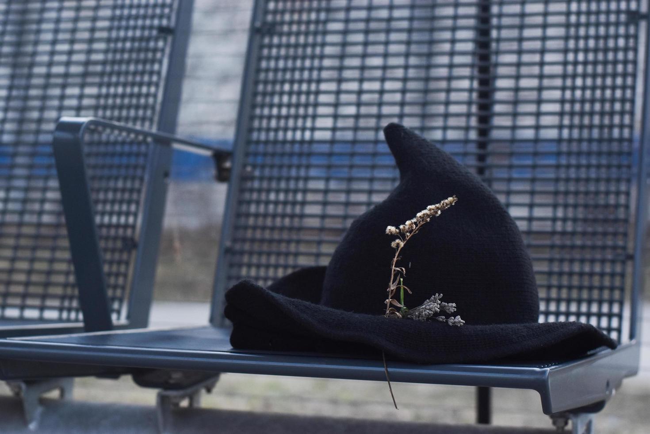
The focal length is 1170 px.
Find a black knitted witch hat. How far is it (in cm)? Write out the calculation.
Pixel: (430, 263)
Edges: (225, 296), (606, 335)
Apparent span = √((606 − 225)² + (335 − 296)²) = 383 px
Actual span ≈ 37.1 cm
Depth = focal length × actual span ÷ apparent span = 1170 × 37.1 ÷ 383 = 113.3 cm
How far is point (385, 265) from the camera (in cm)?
115.5
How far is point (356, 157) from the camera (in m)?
1.849
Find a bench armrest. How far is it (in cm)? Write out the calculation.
Pixel: (85, 209)
Edges: (85, 328), (122, 125)
Apparent span = √((122 − 85)² + (328 − 125)²) = 206 px
Actual span ≈ 24.7 cm
Depth = focal length × actual span ÷ apparent span = 1170 × 24.7 ÷ 206 = 140.3 cm
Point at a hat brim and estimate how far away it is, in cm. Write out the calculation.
Pixel: (391, 335)
Edges: (225, 313), (615, 345)
Apparent span = √((615 − 225)² + (345 − 313)²) = 391 px
Actual span ≈ 36.4 cm
Depth = focal length × actual span ÷ apparent span = 1170 × 36.4 ÷ 391 = 108.9 cm
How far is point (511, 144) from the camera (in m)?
1.725
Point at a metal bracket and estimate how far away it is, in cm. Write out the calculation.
Pixel: (36, 393)
Edges: (23, 403), (74, 380)
Apparent span = √((74 − 23)² + (403 − 380)²) = 56 px
Actual span ≈ 7.2 cm
Depth = focal length × actual span ÷ apparent span = 1170 × 7.2 ÷ 56 = 150.4 cm
